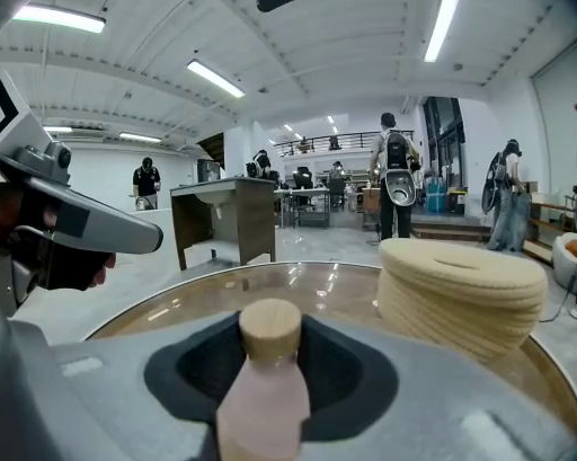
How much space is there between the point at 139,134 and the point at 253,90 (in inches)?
134.36

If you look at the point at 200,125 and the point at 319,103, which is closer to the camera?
the point at 319,103

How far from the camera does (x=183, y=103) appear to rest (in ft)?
9.405

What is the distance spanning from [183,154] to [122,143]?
2.252m

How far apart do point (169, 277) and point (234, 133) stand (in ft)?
14.916

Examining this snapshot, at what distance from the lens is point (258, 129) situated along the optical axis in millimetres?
4265

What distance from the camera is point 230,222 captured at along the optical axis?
1669mm

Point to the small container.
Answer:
(268,397)

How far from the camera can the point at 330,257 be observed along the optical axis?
1911mm

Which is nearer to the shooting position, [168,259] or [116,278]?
[116,278]

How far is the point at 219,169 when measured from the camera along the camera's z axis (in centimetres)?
553.6

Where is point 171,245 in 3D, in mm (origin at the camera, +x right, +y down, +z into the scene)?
(-1741, 227, 2187)

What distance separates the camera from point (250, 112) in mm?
3782

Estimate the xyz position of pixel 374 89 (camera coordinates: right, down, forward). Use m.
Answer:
(1.862, -2.877, 2.751)

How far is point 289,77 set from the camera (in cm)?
240.1

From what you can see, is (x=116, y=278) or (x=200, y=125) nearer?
(x=116, y=278)

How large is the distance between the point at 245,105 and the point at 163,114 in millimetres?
2117

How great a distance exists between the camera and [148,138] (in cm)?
352.7
